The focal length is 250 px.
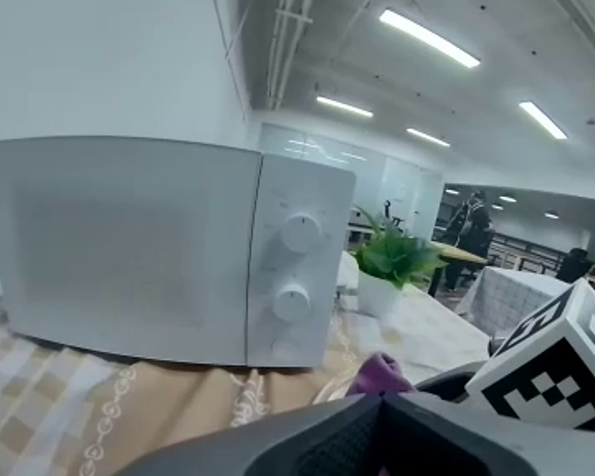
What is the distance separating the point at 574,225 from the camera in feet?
9.582

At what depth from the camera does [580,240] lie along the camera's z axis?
2765 millimetres

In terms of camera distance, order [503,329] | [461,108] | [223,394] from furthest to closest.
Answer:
[461,108] → [503,329] → [223,394]

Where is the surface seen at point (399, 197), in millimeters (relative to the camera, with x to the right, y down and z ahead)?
(2315, -1004, 5507)

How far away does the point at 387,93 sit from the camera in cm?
474.2

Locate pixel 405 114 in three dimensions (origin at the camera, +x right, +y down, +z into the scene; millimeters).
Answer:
(2349, -2980, 5261)

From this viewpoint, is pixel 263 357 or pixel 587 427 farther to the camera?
pixel 263 357

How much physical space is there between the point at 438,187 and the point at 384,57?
3126 millimetres

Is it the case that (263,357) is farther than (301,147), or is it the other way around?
(301,147)

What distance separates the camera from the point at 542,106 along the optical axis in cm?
270.5

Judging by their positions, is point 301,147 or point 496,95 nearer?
point 496,95

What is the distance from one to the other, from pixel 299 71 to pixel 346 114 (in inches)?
54.78

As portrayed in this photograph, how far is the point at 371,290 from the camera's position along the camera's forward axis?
452 millimetres

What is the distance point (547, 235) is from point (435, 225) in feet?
8.329

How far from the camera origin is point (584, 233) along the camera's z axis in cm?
271.1

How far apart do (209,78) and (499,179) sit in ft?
18.111

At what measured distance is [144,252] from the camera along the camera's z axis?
25.9cm

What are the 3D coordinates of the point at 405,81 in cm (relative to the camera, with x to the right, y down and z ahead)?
(184.5, -305.8, 413.2)

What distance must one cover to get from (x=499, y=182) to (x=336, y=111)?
4021mm

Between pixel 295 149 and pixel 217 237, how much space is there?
581.3 cm

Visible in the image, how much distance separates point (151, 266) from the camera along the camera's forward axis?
262mm

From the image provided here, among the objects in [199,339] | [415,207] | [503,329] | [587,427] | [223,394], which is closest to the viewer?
[587,427]

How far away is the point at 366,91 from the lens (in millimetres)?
4916
